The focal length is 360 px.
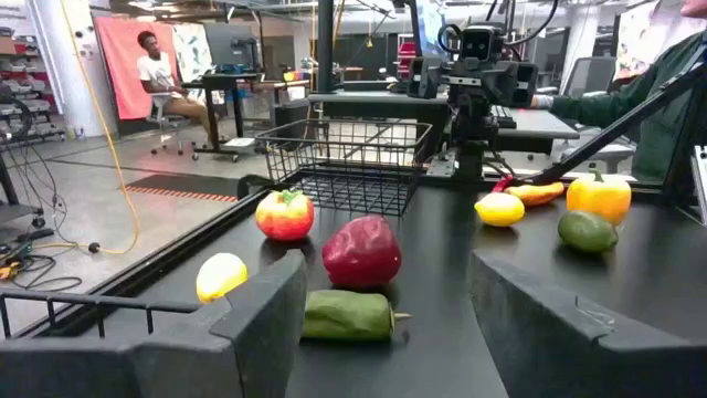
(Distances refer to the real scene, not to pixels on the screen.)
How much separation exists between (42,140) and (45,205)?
2.996m

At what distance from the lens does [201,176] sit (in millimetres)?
3820

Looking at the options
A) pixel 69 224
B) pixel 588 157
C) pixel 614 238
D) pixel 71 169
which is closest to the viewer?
pixel 614 238

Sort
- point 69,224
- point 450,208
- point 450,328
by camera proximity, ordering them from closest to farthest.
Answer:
point 450,328 → point 450,208 → point 69,224

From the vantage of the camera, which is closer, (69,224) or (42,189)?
(69,224)

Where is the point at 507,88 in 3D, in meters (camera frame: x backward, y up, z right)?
(-0.504, 0.160, 0.214)

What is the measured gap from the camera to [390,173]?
2.586ft

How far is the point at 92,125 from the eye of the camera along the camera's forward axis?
5.327 meters

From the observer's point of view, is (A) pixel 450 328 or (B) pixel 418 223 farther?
(B) pixel 418 223

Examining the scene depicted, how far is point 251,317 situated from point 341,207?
1.859 ft

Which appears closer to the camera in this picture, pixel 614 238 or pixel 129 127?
pixel 614 238

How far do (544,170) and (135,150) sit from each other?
5544 millimetres

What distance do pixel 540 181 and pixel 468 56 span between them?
29.8 cm

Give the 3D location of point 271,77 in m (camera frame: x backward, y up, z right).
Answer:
(-5.001, 1.739, -1.197)

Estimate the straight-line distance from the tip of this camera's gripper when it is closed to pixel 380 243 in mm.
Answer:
268

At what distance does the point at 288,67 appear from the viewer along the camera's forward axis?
506.8cm

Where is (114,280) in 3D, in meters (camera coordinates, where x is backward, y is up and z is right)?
(-0.392, -0.086, -0.268)

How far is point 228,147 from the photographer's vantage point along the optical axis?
4.536 m

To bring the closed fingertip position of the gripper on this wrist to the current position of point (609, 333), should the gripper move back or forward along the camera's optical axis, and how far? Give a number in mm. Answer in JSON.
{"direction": "back", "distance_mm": 51}

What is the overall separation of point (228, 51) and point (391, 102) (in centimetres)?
377.8

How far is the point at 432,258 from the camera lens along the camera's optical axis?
45.7 cm

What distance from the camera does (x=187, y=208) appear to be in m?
2.996

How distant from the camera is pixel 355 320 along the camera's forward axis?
0.314 m

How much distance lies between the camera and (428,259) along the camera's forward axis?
454mm

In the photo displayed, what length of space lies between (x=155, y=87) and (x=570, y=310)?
5.363 meters

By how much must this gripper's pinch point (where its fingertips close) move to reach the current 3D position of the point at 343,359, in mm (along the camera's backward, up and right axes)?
(-193, -115, -22)

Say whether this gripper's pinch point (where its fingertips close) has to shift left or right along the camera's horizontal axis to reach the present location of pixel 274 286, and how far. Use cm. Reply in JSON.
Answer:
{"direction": "left", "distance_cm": 2.8}
